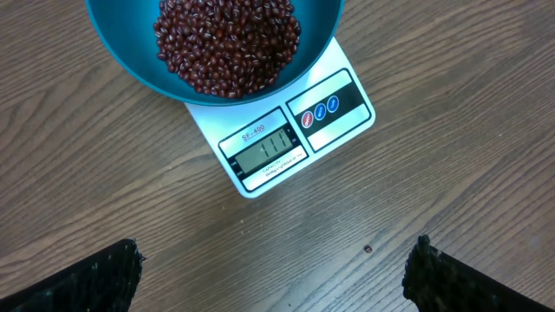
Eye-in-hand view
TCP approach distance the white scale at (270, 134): 7 inches
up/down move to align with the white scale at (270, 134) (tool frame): Down: 1 inch
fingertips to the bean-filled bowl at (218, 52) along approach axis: 7 inches
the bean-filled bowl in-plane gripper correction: Left: 2 inches, up: 2 inches
